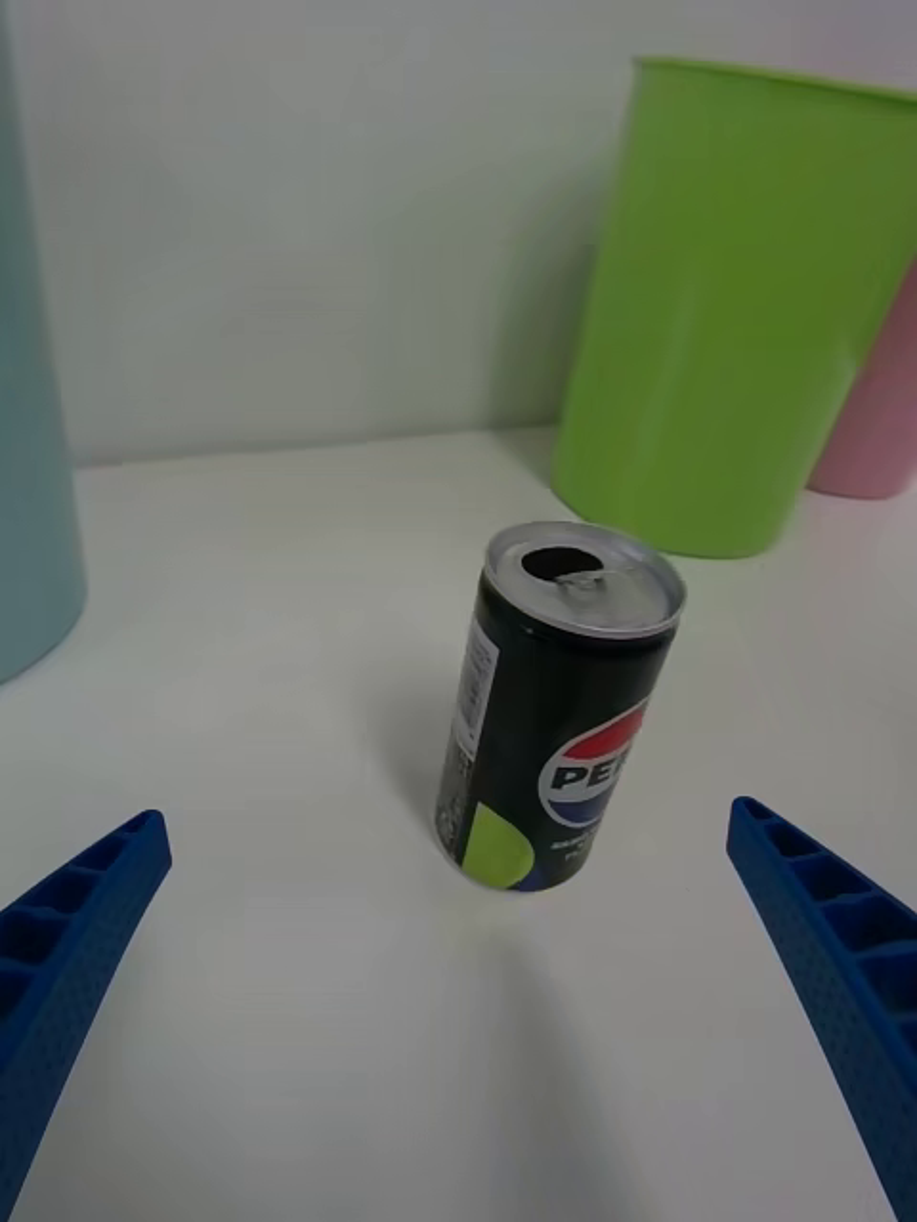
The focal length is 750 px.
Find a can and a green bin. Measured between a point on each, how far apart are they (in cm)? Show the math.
Can: pixel (562, 707), depth ≈ 18.6 cm
Green bin: pixel (746, 296), depth ≈ 34.6 cm
Offset across the image ≈ 20.2 cm
Depth offset = 34.6 − 18.6 = 16.0 cm
Distance = √(offset across the image² + depth offset²) = √(20.2² + 16.0²) = 25.8 cm
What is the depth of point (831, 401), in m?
0.389
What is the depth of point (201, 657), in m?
0.297
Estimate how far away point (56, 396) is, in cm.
26.4
